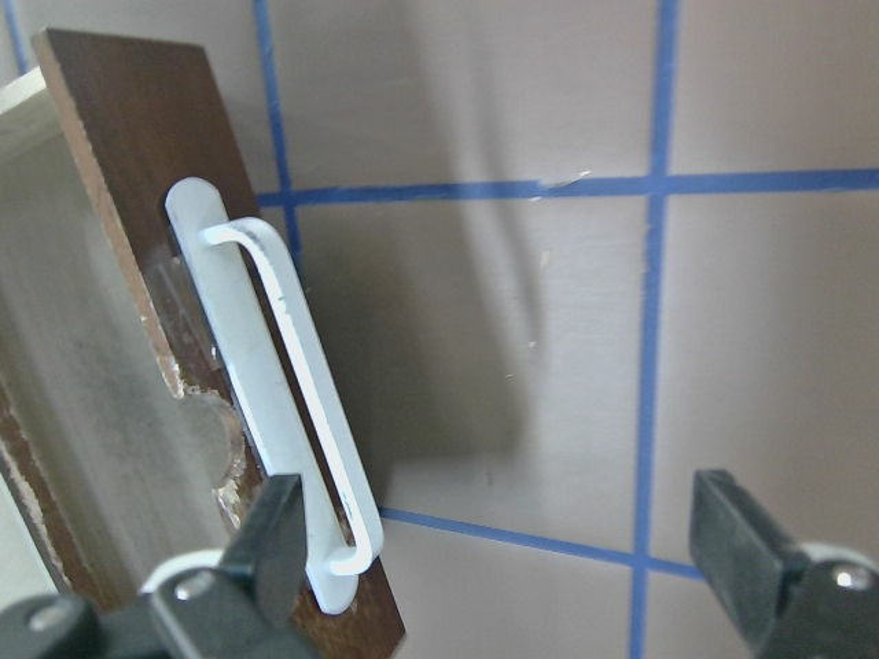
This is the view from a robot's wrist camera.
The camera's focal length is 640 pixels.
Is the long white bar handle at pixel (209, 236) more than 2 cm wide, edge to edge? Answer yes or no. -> yes
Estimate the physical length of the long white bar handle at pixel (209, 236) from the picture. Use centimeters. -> 18.0 cm
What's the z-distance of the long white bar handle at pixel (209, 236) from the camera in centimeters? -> 25.5 cm
